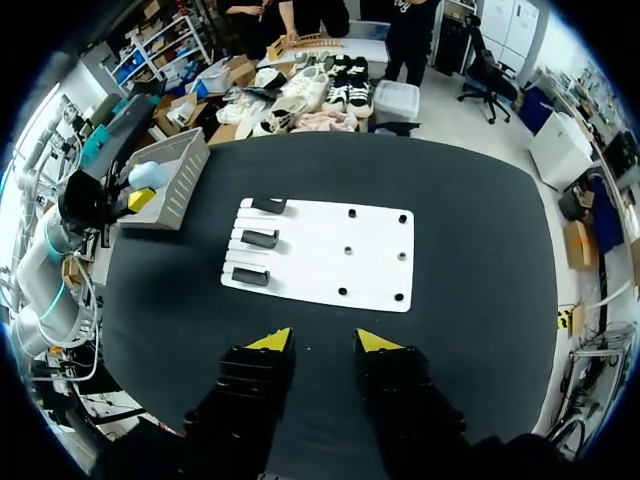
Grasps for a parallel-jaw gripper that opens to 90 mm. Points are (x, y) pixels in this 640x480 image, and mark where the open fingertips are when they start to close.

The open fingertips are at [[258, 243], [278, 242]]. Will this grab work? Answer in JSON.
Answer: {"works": false, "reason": "too_narrow"}

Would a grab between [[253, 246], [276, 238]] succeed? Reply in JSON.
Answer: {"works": false, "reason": "too_narrow"}

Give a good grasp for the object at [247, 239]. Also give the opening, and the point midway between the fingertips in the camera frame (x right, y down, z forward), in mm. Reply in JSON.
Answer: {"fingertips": [[261, 254], [267, 230]], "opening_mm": 41, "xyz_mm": [-94, -14, 323]}

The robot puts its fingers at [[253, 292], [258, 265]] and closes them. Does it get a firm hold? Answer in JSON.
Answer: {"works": true}

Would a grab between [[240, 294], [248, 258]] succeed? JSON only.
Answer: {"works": true}

